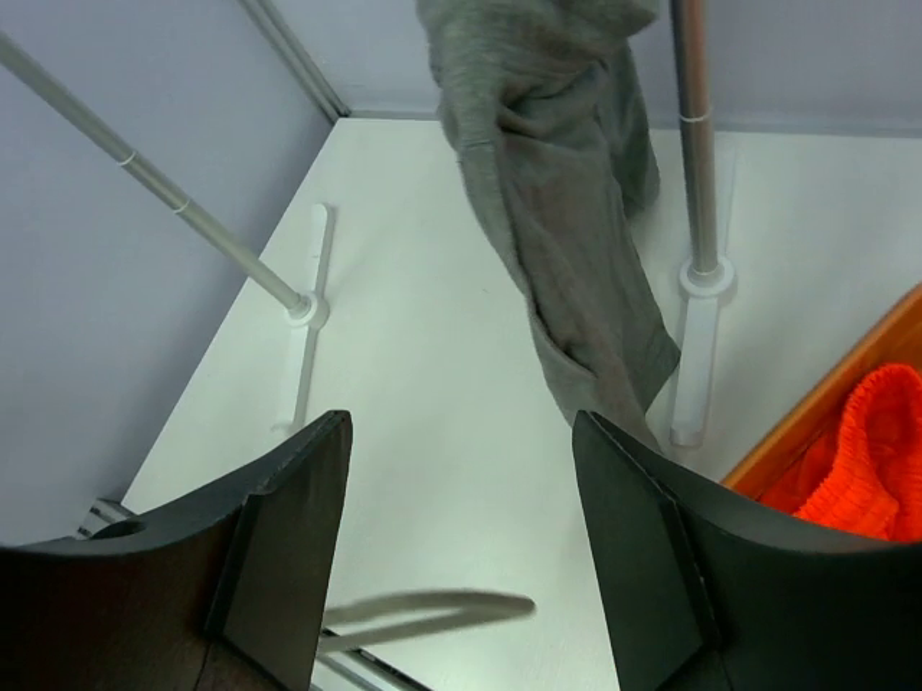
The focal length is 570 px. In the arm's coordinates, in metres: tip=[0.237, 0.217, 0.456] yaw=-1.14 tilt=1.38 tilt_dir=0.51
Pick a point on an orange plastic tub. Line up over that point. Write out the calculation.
Orange plastic tub: pixel (895, 341)
Going straight down, the gripper lands at: (635, 585)
Error right in the image ~ 0.220 m
Error up in the image ~ 0.145 m
Image right, in the arm's axes = (cos(yaw), sin(yaw)) = (cos(-1.14), sin(-1.14)) = (0.418, -0.909)
Image up, in the arm's axes = (-sin(yaw), cos(yaw)) = (0.909, 0.418)
Move = error right * image right + error up * image up = 0.220 * (0.418, -0.909) + 0.145 * (0.909, 0.418) = (0.224, -0.139) m
New position = tip + move = (0.237, 0.217) + (0.224, -0.139) = (0.461, 0.078) m
Length of the move = sqrt(0.224**2 + (-0.139)**2) = 0.264 m
Lined up before the move (within 0.02 m)? 0.264 >= 0.02, so no
